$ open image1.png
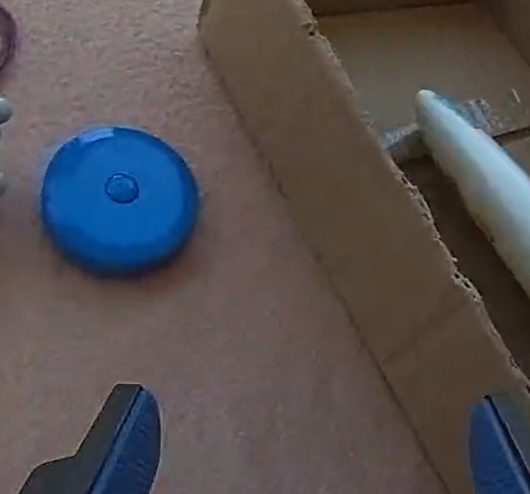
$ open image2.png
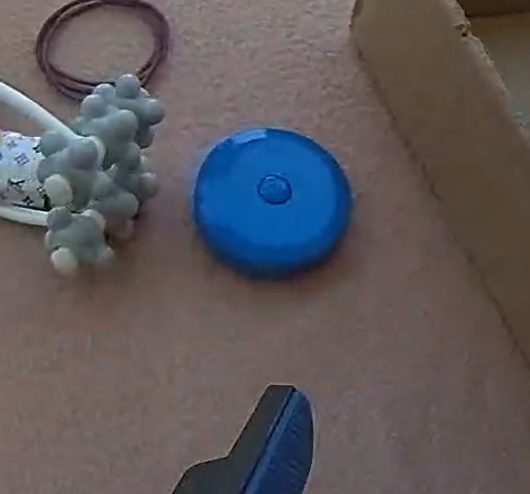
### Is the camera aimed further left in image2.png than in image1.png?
Yes

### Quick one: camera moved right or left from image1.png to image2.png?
Left

